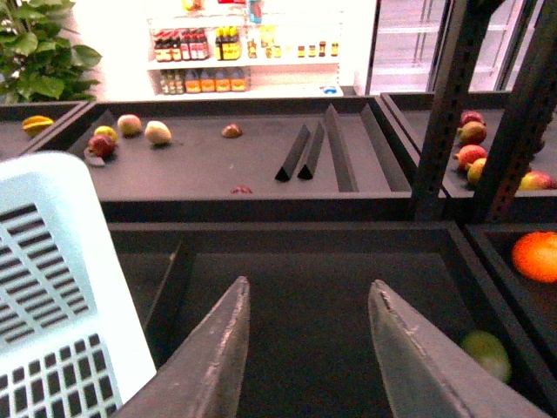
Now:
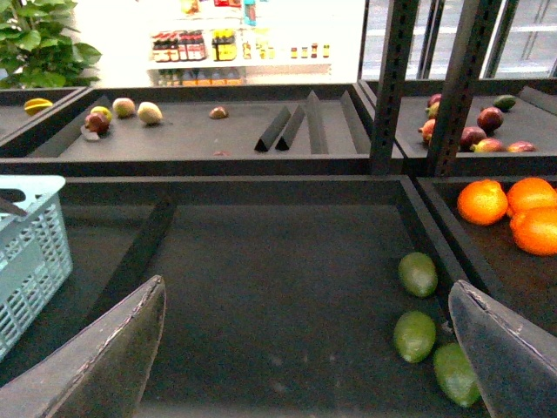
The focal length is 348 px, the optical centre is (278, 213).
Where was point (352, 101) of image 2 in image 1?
[375, 117]
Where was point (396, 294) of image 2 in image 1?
hidden
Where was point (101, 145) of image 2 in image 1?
[107, 173]
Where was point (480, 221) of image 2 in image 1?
[542, 279]
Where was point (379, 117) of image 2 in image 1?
[428, 157]
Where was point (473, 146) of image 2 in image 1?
[518, 179]
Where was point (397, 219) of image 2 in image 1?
[444, 273]
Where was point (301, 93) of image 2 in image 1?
[318, 106]
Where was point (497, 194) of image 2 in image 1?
out of view
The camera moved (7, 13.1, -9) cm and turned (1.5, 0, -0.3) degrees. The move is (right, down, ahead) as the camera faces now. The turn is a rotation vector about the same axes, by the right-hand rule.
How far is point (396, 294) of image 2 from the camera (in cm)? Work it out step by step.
Same point in image 1: hidden, so can't triangulate
Depth: about 61.8 cm
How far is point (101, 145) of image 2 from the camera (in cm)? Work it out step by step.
Same point in image 1: (107, 173)
Lens distortion: small
Corrected for the turn = (107, 173) rotated by (-1.5, 0, 0.3) degrees = (108, 181)
Shift in y = 181 - 145 = 36 px
Pixels from centre = 181 - 213 = -32 px
Depth = (focal length * move down - pixels from centre * move ahead) / shift = (348 * 13.1 - (-32) * (-9)) / 36 = (4558.8 - 288) / 36 = 4270.8 / 36 = 118.6 cm
